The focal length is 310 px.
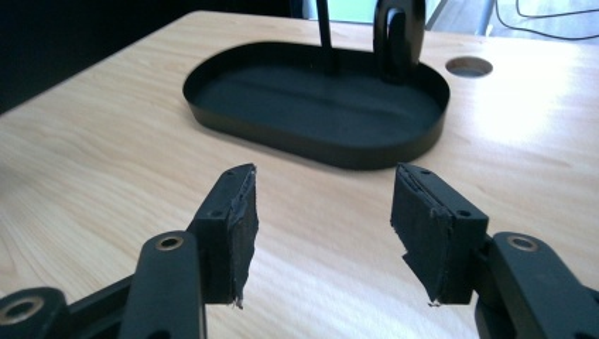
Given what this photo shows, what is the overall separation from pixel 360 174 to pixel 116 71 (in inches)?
17.27

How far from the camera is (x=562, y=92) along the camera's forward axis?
0.301 m

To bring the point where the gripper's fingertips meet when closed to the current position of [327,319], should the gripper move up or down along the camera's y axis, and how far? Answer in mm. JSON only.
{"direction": "down", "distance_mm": 87}

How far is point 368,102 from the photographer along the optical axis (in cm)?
33.2

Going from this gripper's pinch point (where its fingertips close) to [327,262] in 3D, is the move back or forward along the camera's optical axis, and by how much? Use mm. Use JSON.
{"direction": "forward", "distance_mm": 103}

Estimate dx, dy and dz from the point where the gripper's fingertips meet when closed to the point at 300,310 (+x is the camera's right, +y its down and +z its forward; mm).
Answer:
(-8, 83, 83)

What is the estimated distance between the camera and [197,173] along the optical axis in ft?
0.973

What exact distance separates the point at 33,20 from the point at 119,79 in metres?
0.376

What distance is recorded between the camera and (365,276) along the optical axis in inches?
8.05

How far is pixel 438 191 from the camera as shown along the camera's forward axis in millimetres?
81

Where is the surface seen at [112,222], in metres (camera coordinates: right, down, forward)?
(-0.164, 0.047, 0.269)

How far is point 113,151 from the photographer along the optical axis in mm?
340

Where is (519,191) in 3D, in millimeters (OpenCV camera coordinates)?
(167, 17, 232)

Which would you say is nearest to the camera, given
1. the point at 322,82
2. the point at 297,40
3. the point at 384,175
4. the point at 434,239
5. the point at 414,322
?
the point at 434,239

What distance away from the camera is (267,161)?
293 millimetres

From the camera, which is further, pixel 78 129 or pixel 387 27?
pixel 78 129

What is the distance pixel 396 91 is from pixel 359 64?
0.057 m

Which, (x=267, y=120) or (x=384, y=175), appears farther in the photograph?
(x=267, y=120)

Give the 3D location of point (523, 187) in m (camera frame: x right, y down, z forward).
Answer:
(0.172, 0.014, 0.234)

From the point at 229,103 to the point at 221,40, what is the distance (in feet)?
0.668

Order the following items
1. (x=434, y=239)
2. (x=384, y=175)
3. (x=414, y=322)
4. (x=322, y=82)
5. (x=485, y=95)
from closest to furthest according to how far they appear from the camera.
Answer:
(x=434, y=239)
(x=414, y=322)
(x=384, y=175)
(x=485, y=95)
(x=322, y=82)

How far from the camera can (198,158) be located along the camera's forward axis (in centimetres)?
31.1

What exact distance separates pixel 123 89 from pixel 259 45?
0.681ft

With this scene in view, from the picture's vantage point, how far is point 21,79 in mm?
646

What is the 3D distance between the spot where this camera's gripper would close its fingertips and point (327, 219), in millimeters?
132

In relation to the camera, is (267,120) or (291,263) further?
(267,120)

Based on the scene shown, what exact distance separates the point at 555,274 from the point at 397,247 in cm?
16.3
